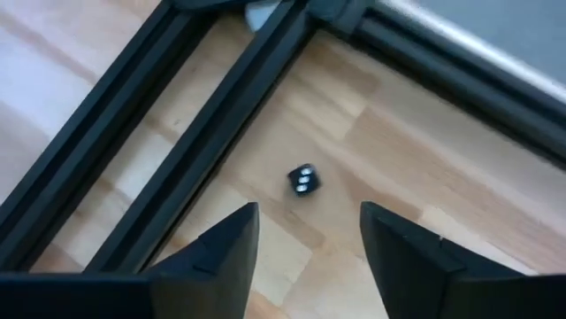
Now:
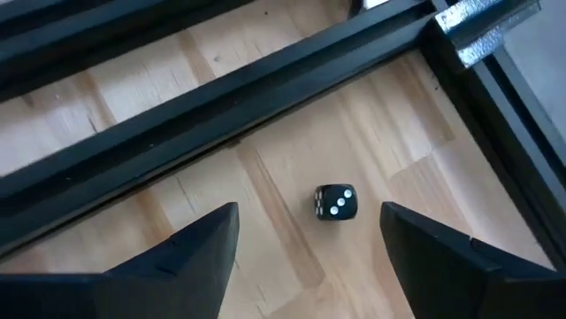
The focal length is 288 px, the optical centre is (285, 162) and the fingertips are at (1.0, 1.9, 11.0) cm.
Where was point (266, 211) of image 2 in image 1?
[261, 211]
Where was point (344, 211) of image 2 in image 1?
[311, 184]
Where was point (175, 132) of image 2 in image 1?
[171, 188]
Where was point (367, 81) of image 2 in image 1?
[292, 77]
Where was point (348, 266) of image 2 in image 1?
[338, 221]
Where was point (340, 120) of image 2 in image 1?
[284, 117]
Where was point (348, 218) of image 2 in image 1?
[316, 188]
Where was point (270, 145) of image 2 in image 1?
[245, 161]
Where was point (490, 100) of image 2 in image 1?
[386, 45]
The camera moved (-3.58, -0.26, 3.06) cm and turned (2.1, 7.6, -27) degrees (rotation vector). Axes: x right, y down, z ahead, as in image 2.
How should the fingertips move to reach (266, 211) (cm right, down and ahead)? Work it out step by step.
Match in image 1: (261, 211)
Lens distortion: small
Without the rotation = (261, 211) rotated by (-2.1, -7.6, 27) degrees = (200, 197)
Parallax in x = 200 - 266 = -66 px
Pixels from centre = 200 - 285 = -85 px
Depth = (focal length × move right - pixels from centre × move ahead) / parallax = (288 × (-3.58) - (-85) × 3.06) / (-66) = (-1031.04 - (-260.1)) / (-66) = -770.94 / (-66) = 11.7 cm
Right of the camera = (x - centre x) × depth / focal length = (266 - 285) × 11.7 / 288 = -0.8 cm
Down from the camera = (y - centre y) × depth / focal length = (211 - 162) × 11.7 / 288 = 2.0 cm
From the fingertips = (right, down, depth) - fingertips = (-0.8, 2.0, 11.7) - (1.0, 1.9, 11.0) = (-1.8, 0.1, 0.7) cm
Between the fingers? maybe
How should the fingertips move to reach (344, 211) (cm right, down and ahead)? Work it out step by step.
Match in image 1: (311, 184)
Lens distortion: small
Without the rotation = (311, 184) rotated by (-2.1, -7.6, 27) degrees = (259, 195)
Parallax in x = 259 - 344 = -85 px
Pixels from centre = 259 - 285 = -26 px
Depth = (focal length × move right - pixels from centre × move ahead) / parallax = (288 × (-3.58) - (-26) × 3.06) / (-85) = (-1031.04 - (-79.56)) / (-85) = -951.48 / (-85) = 11.2 cm
Right of the camera = (x - centre x) × depth / focal length = (344 - 285) × 11.2 / 288 = 2.3 cm
Down from the camera = (y - centre y) × depth / focal length = (211 - 162) × 11.2 / 288 = 1.9 cm
From the fingertips = (right, down, depth) - fingertips = (2.3, 1.9, 11.2) - (1.0, 1.9, 11.0) = (1.3, 0.0, 0.2) cm
Between the fingers? yes
